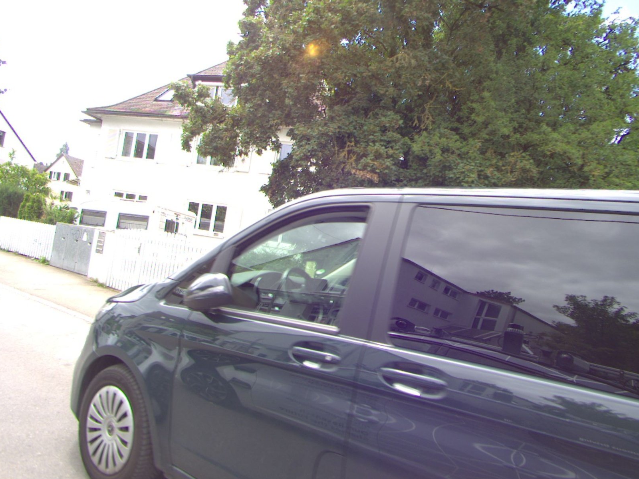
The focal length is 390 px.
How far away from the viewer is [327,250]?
335 centimetres

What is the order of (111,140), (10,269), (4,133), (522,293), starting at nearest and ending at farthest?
(522,293) → (10,269) → (111,140) → (4,133)

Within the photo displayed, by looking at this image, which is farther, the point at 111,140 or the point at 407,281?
the point at 111,140

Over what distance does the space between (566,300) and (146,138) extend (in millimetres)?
21197

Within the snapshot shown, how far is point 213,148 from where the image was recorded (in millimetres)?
7351

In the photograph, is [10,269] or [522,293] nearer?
[522,293]

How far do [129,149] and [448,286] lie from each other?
2206 centimetres

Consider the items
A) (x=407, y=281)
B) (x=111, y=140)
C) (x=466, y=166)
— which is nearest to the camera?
(x=407, y=281)

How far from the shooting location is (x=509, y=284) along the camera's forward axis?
138 centimetres

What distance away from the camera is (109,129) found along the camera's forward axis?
66.8ft

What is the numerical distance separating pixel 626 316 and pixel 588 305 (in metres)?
0.13

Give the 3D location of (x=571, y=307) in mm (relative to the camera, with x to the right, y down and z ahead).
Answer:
(850, 221, 1276)

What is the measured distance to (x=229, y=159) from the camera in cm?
832

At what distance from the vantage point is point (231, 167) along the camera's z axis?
817 centimetres

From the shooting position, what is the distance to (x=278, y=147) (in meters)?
6.99

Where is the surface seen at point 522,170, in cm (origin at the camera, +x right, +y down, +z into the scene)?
(311, -101, 589)

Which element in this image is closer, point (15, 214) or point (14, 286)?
point (14, 286)

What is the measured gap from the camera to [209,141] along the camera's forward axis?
748 centimetres

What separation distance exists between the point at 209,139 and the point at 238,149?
2.27 ft

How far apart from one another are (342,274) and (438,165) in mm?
3368

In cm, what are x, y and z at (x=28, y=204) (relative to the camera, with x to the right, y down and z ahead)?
(-932, -107, 1326)

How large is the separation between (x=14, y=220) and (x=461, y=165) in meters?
14.0

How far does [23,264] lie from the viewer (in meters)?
11.0
